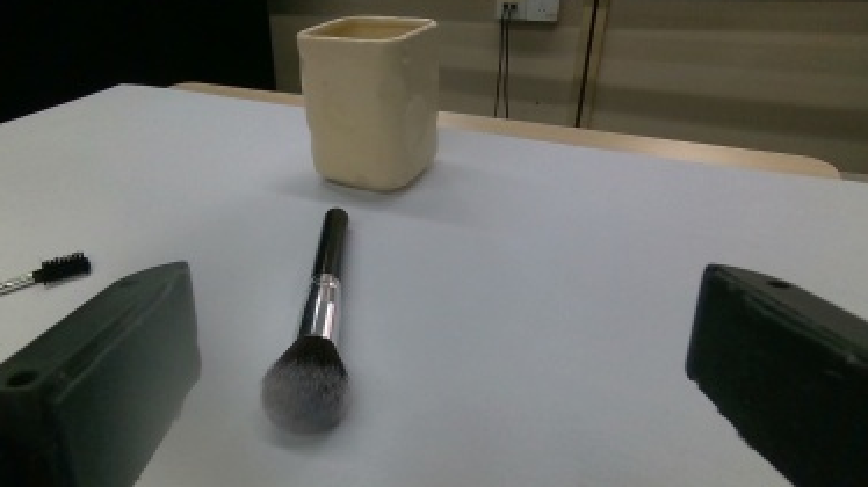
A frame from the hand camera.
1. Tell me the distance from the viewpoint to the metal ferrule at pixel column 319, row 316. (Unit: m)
0.238
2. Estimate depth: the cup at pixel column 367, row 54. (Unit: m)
0.314
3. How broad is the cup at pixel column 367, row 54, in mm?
96
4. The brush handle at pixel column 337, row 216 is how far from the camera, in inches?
12.5
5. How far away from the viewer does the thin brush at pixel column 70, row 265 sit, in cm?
30.0
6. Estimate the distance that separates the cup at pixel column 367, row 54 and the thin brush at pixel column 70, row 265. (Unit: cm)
22.1
